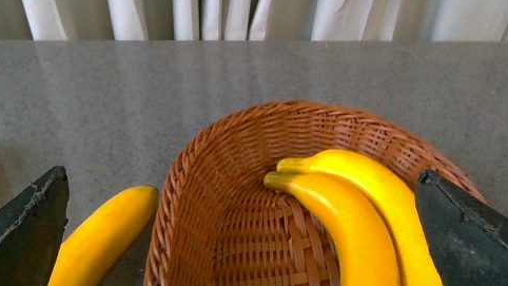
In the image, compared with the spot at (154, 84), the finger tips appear lower.
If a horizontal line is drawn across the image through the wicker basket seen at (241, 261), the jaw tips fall above it.
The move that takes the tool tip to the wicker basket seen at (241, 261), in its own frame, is 1.8 centimetres right, 21.1 centimetres down and 13.8 centimetres forward.
